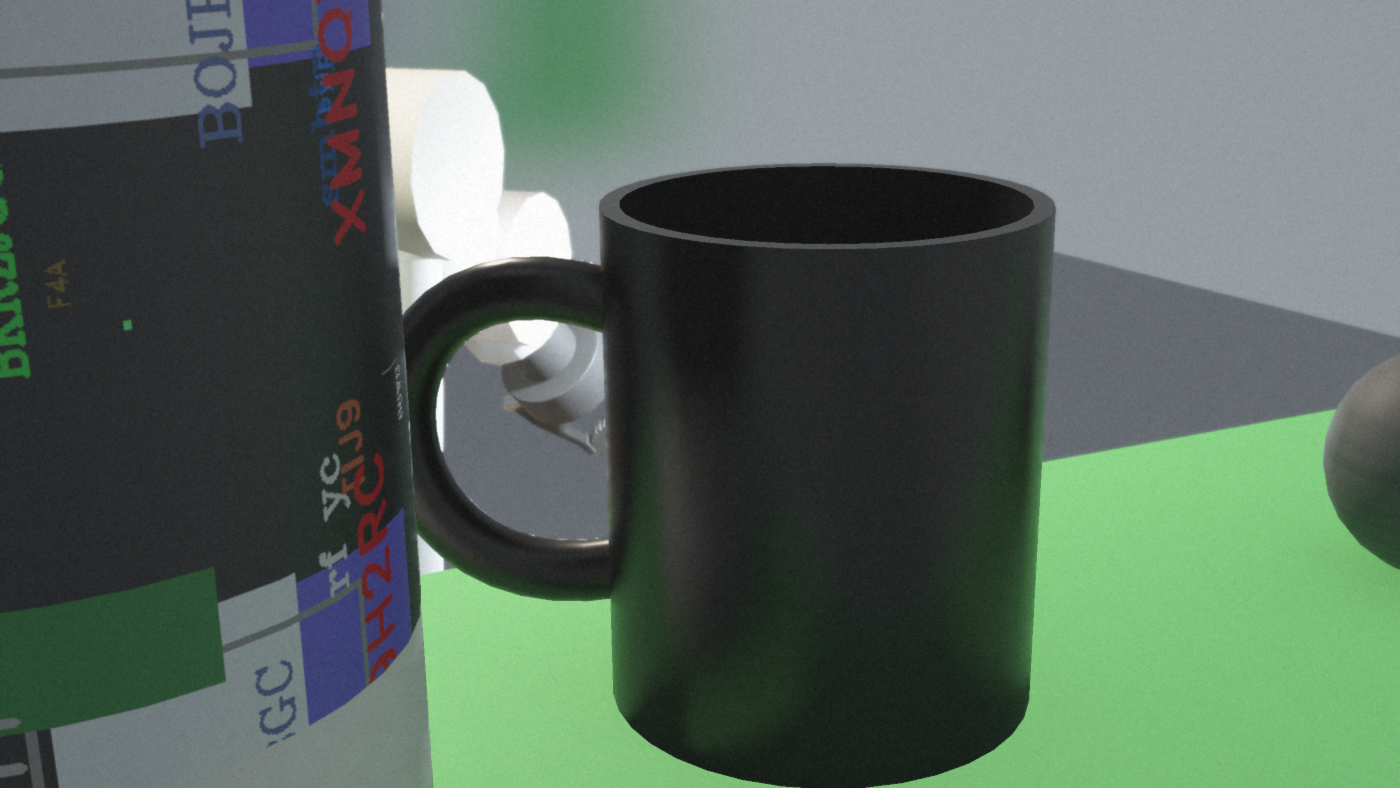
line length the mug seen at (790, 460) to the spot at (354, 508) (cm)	6.7
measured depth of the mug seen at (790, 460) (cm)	22.0
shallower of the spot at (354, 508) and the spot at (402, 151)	spot at (354, 508)
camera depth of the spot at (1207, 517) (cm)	33.2
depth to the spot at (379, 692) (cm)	18.3
